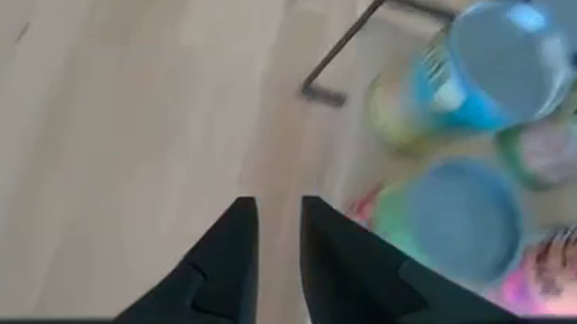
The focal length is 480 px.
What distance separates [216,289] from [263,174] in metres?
0.397

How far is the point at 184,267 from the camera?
70mm

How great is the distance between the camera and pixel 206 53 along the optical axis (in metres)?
0.469

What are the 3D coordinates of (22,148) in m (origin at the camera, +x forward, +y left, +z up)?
(0.397, 0.239, 0.012)

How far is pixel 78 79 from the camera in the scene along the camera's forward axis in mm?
424

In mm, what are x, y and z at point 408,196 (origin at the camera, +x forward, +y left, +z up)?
(245, -58, -17)

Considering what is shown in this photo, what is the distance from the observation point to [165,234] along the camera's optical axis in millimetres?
421

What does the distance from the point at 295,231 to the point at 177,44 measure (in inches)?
8.59

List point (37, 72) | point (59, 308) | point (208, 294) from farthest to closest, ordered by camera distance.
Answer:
1. point (37, 72)
2. point (59, 308)
3. point (208, 294)

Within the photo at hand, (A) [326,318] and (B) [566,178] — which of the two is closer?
(A) [326,318]

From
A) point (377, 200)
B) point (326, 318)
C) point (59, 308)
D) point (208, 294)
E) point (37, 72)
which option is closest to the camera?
point (208, 294)

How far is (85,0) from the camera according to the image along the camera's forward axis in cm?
44.2

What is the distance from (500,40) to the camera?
0.263 meters

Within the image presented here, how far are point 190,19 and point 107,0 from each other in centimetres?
8.6

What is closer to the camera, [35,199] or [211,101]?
[35,199]

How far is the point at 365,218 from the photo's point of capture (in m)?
0.285

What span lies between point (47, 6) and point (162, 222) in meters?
0.240

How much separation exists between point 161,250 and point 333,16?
0.307 meters

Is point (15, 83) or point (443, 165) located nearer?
point (443, 165)

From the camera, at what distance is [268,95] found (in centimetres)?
47.9

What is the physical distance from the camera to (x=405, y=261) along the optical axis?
77 millimetres

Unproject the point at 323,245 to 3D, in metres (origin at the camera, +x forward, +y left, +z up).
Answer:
(0.085, -0.006, -0.015)

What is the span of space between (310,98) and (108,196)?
0.223m
